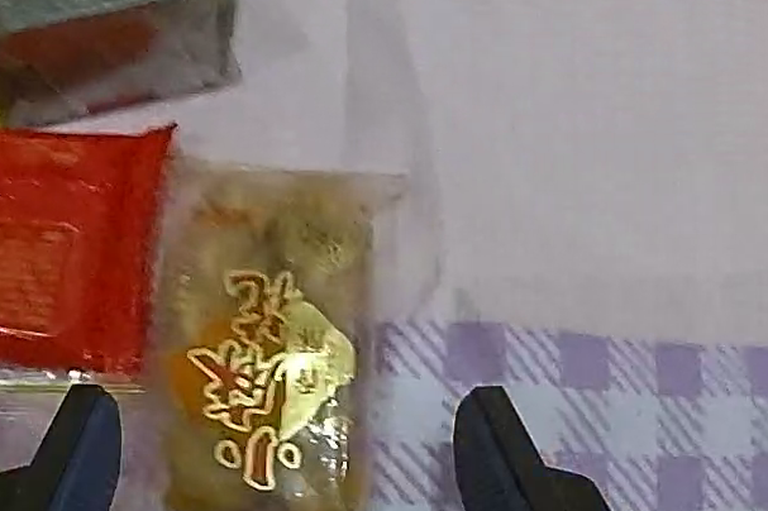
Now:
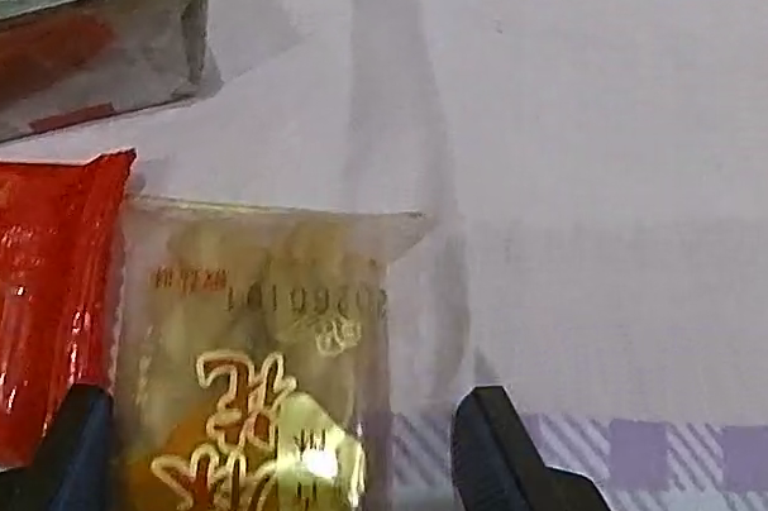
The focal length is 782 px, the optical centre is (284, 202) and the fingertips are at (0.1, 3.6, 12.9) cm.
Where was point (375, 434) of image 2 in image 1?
[365, 334]
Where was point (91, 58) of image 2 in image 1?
[141, 52]
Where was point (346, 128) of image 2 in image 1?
[343, 114]
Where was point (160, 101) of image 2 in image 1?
[194, 89]
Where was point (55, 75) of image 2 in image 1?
[111, 64]
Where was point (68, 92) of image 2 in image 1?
[121, 80]
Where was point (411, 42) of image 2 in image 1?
[396, 45]
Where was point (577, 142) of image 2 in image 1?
[533, 123]
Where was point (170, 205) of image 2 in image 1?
[204, 164]
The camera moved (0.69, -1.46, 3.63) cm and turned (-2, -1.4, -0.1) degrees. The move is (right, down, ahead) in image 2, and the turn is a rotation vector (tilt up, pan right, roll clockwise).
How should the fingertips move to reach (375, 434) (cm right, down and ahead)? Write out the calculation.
Match in image 1: (365, 334)
Lens distortion: small
Corrected for the turn = (365, 334) rotated by (2, 1.4, 0.1) degrees = (384, 307)
Disparity in y = 307 − 434 = -127 px
Pixels from centre = 307 − 202 = 105 px
Depth = (focal length × move down − pixels from centre × move ahead) / disparity = (782 × (-1.46) − 105 × 3.63) / (-127) = (-1141.72 − 381.15) / (-127) = -1522.87 / (-127) = 12.0 cm
Right of the camera ≈ 1.5 cm
Down from the camera ≈ 3.7 cm
From the fingertips = (right, down, depth) − fingertips = (1.5, 3.7, 12.0) − (0.1, 3.6, 12.9) = (1.4, 0.1, -0.9) cm
Between the fingers? yes
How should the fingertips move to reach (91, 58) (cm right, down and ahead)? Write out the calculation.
Match in image 1: (141, 52)
Lens distortion: small
Corrected for the turn = (141, 52) rotated by (2, 1.4, 0.1) degrees = (160, 24)
Disparity in x = 160 − 91 = 69 px
Pixels from centre = 160 − 284 = -124 px
Depth = (focal length × move right − pixels from centre × move ahead) / disparity = (782 × 0.69 − (-124) × 3.63) / 69 = (539.58 − (-450.12)) / 69 = 989.7 / 69 = 14.3 cm
Right of the camera = (x − centre x) × depth / focal length = (91 − 284) × 14.3 / 782 = -3.5 cm
Down from the camera = (y − centre y) × depth / focal length = (58 − 202) × 14.3 / 782 = -2.6 cm
From the fingertips = (right, down, depth) − fingertips = (-3.5, -2.6, 14.3) − (0.1, 3.6, 12.9) = (-3.6, -6.2, 1.4) cm
Between the fingers? no
